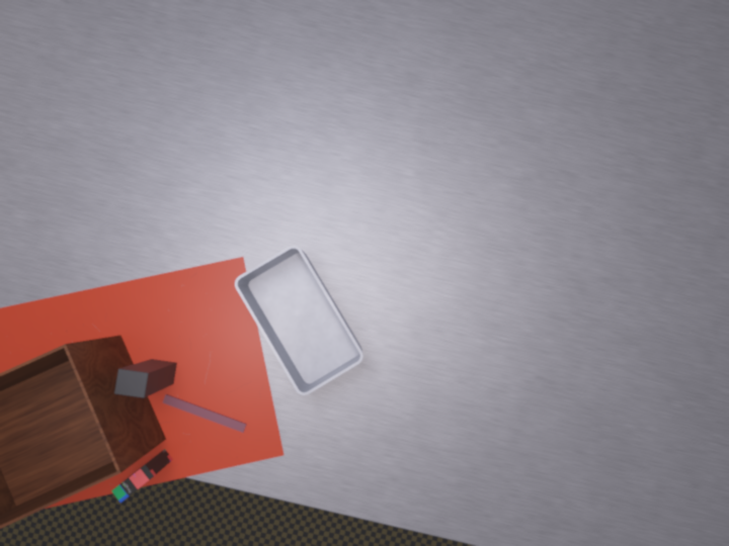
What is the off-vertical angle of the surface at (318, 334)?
90 degrees

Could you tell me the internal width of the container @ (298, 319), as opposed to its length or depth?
4 in

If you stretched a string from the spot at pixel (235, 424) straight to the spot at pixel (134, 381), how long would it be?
7 in

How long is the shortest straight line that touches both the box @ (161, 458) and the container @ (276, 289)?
10 in

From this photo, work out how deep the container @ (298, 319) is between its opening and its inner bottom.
3 in

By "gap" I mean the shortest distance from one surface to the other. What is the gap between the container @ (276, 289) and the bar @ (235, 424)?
5 in

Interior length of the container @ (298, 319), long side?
8 in

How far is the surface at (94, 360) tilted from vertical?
0 degrees

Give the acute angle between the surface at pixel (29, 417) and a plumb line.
90 degrees

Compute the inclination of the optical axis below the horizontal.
87 degrees

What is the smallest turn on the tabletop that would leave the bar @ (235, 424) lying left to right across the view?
20 degrees

